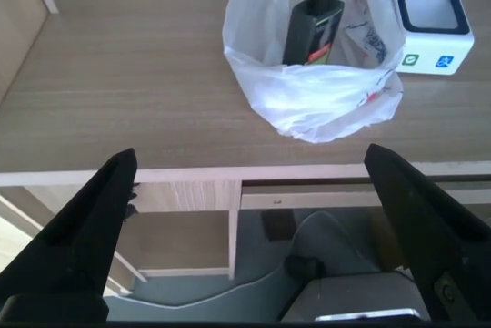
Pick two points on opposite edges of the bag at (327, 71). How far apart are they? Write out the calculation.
Physical span ≈ 16.6 cm
Endpoints: (234, 71), (395, 71)
Span in pixels = 395 - 234 = 161 px
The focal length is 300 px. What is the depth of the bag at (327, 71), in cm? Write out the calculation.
Distance = focal length · physical span / span in pixels = 300 · 16.6 / 161 = 30.9 cm
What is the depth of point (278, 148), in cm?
33.3
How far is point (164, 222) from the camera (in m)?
0.864
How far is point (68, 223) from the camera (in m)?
0.088
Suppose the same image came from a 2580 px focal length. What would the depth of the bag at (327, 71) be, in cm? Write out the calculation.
Distance = focal length · physical span / span in pixels = 2580 · 16.6 / 161 = 266.0 cm
